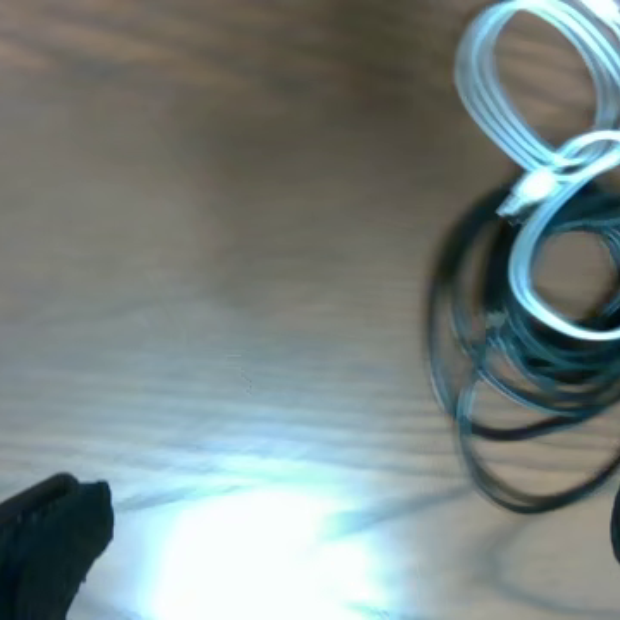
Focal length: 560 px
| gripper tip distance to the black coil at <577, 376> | 213 mm. |
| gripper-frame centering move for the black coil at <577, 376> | Right 107 mm, down 80 mm. |
